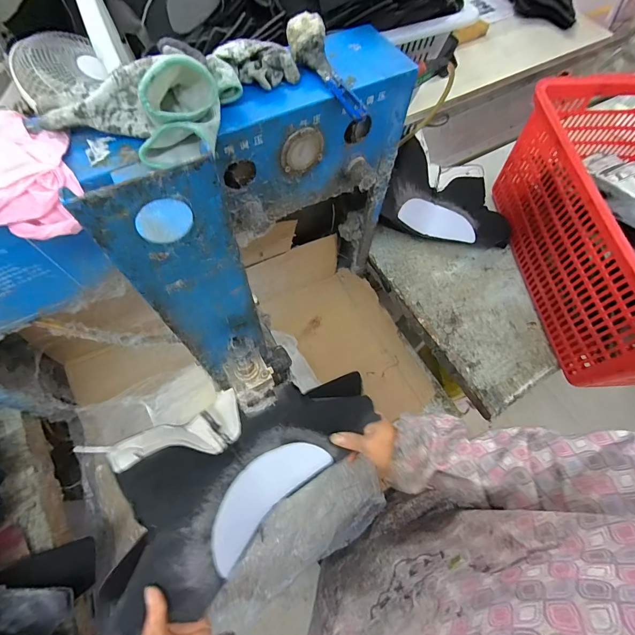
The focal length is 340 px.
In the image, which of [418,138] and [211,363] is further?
[418,138]

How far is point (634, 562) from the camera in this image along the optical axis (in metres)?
0.191

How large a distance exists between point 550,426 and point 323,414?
1322 mm

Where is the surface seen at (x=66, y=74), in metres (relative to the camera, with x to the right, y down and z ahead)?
(-0.408, -0.395, 0.554)

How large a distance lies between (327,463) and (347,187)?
0.393m

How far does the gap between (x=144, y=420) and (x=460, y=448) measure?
54.8 cm

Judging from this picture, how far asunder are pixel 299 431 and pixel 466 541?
22.2 cm

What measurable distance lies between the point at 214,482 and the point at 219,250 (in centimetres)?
34.6

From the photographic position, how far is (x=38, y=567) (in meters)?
0.435

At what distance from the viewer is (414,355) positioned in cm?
72.3

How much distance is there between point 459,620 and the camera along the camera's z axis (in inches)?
8.84

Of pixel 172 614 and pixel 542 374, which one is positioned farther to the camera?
pixel 542 374

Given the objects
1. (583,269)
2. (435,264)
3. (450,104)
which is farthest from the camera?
(450,104)

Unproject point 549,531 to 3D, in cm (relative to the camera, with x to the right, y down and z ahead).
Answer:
(17.1, 15.8, 25.2)

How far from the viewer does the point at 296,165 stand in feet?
1.383

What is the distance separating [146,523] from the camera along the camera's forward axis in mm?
377

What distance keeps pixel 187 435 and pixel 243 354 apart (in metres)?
0.250

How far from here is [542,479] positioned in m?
0.342

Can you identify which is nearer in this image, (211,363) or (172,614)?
(211,363)

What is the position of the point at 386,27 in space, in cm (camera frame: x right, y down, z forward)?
(9.9, -41.5, 48.7)

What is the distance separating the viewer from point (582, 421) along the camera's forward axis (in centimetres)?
133.8

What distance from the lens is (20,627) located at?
412 mm

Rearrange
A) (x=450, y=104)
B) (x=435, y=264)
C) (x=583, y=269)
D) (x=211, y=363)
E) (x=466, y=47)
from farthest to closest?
(x=466, y=47) → (x=450, y=104) → (x=435, y=264) → (x=583, y=269) → (x=211, y=363)
